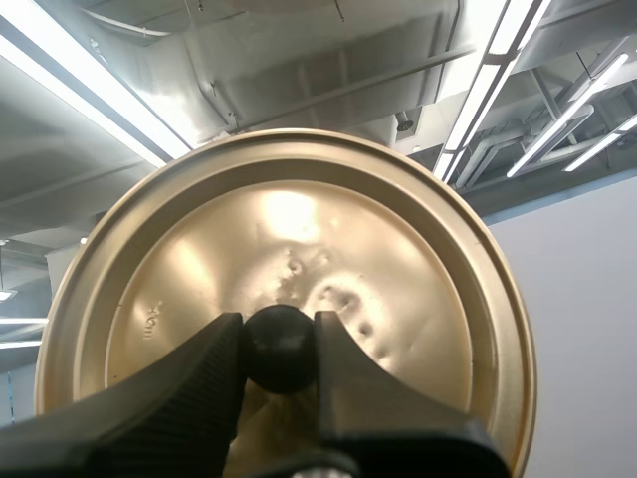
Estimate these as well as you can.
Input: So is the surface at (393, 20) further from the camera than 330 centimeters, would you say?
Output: no
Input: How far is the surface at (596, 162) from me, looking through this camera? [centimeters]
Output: 475.6 centimeters
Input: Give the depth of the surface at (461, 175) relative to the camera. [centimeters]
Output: 485.9 centimeters
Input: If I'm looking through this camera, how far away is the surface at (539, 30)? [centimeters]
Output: 249.0 centimeters
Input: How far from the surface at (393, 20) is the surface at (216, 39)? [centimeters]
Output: 95.5 centimeters
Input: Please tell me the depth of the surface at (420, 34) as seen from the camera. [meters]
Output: 2.225 meters
